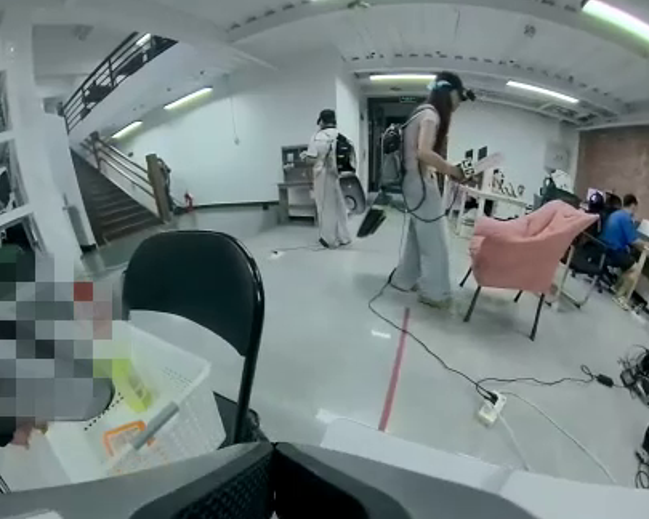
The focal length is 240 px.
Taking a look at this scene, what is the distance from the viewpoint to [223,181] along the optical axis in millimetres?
4720

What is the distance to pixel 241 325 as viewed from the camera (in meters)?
0.361

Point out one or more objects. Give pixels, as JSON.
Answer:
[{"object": "pink chair", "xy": [540, 252]}]

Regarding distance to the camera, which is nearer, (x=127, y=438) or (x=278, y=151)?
(x=127, y=438)

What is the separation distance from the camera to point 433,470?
32.5 cm

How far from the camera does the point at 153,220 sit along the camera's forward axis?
154.10 inches

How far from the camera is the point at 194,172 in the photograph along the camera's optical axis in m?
4.832

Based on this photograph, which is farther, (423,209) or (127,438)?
(423,209)

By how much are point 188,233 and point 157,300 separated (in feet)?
0.580

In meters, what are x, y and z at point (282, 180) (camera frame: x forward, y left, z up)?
(4.315, 0.697, 1.422)

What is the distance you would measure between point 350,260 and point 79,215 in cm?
376.0

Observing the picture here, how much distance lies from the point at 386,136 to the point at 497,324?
142.1 centimetres

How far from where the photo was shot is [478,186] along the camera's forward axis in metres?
2.834

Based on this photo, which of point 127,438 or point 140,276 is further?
point 140,276

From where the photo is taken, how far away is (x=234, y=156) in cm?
447.7

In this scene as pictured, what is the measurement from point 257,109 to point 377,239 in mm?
3094

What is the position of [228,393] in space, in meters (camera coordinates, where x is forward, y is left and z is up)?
(0.935, 0.434, -0.608)

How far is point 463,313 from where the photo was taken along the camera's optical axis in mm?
1636
